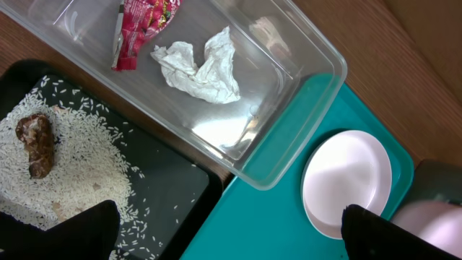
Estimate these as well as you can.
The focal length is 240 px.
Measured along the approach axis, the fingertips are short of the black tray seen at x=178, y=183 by nineteen centimetres.
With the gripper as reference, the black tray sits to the left.
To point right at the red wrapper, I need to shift ten centimetres left and seven centimetres up.
